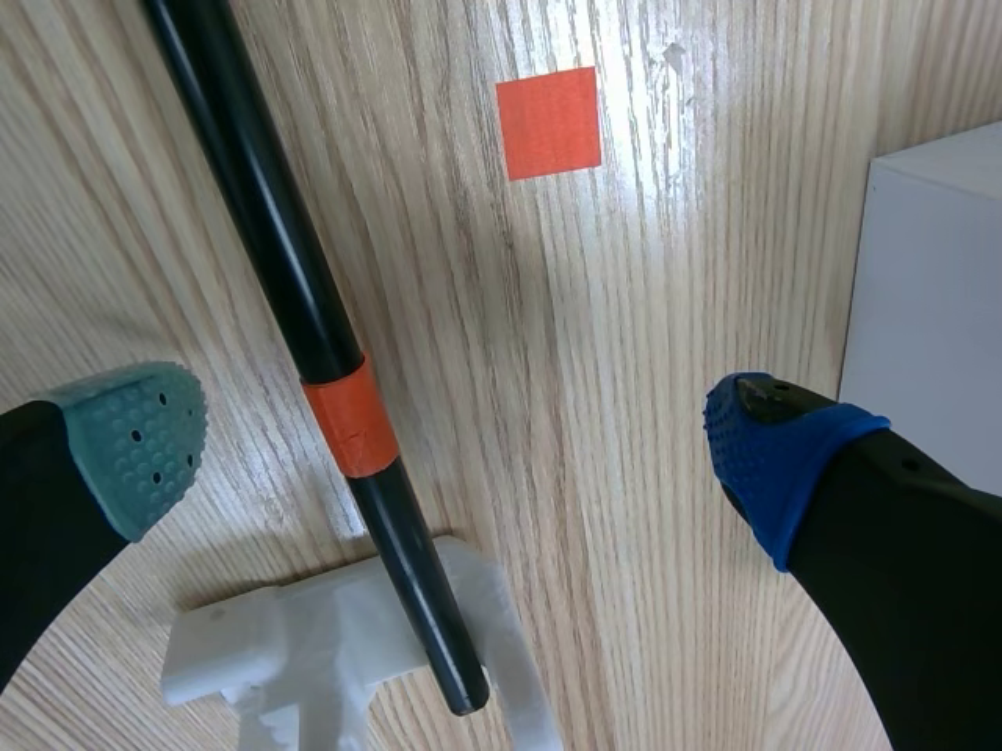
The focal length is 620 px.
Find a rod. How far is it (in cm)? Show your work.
Position in the image: (268, 235)
Endpoints: (295, 361), (355, 337)
Apparent size = √((355 − 295)² + (361 − 337)²) = 65 px
Physical size ≈ 1.1 cm
Depth = focal length × physical size / apparent size = 620 × 1.1 / 65 = 10.5 cm
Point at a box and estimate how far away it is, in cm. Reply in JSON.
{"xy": [932, 266], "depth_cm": 13.1}
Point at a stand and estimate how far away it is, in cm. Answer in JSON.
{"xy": [299, 659], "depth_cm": 14.7}
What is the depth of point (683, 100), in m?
0.127
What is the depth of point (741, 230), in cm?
14.8
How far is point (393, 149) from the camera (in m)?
0.118
